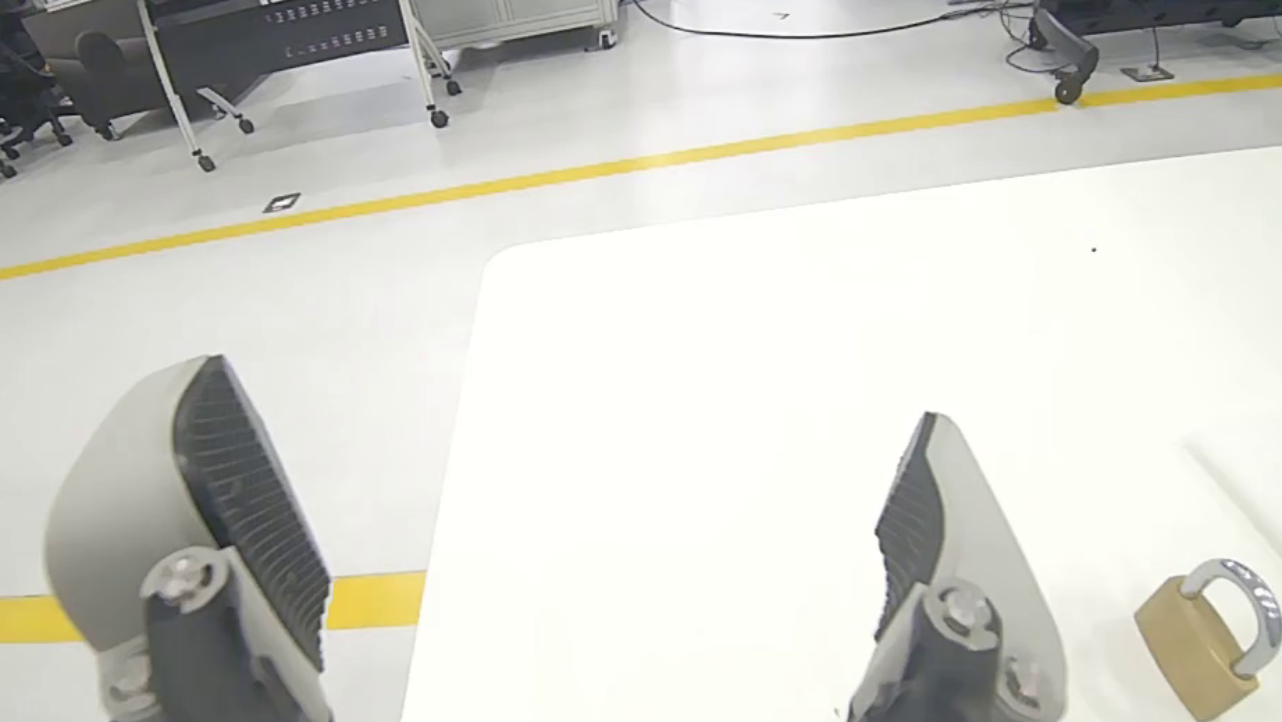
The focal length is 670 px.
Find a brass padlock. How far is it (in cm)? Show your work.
Position in the image: (1189, 636)
Opposite edges: (1181, 577), (1255, 688)
Span in the image = √((1255 - 1181)² + (688 - 577)²) = 133 px
Real span ≈ 4.2 cm
Distance = focal length × real span / span in the image = 670 × 4.2 / 133 = 21.2 cm
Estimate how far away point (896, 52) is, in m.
2.414
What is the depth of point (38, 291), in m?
2.219
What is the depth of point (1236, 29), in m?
2.041
